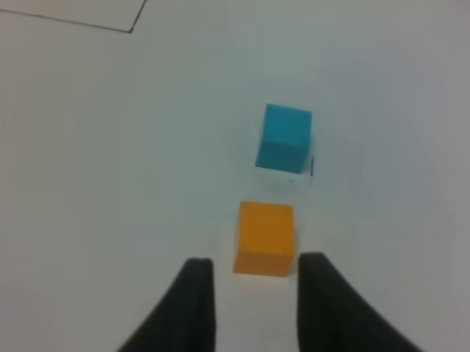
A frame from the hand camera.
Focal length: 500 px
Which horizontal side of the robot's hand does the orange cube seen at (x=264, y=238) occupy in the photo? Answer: right
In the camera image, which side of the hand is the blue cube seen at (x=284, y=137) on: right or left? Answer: right
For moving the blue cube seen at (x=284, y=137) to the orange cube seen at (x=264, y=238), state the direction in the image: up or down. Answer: down
